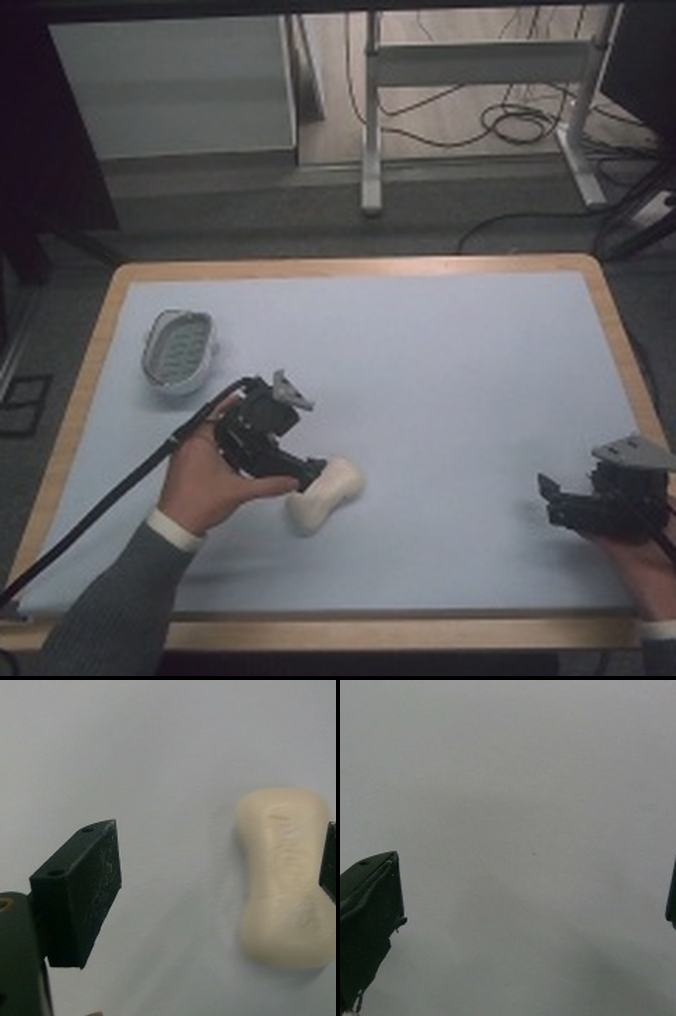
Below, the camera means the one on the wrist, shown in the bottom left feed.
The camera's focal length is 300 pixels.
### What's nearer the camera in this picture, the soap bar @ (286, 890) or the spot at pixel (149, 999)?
soap bar @ (286, 890)

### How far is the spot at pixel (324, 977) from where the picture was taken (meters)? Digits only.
0.157

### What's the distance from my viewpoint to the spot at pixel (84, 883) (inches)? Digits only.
3.3

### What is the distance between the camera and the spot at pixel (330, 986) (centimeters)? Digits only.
15.6

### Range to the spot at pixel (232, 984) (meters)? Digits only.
0.162

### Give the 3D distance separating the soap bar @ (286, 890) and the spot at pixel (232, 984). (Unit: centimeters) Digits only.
6.2

